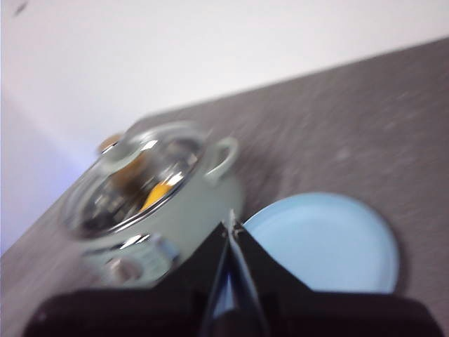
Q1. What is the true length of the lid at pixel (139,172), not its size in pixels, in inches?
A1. 8.8 in.

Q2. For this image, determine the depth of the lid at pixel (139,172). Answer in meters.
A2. 0.551 m.

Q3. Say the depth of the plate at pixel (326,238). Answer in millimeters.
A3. 382 mm.

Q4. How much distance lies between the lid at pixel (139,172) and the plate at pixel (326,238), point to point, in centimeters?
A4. 33.2 cm.

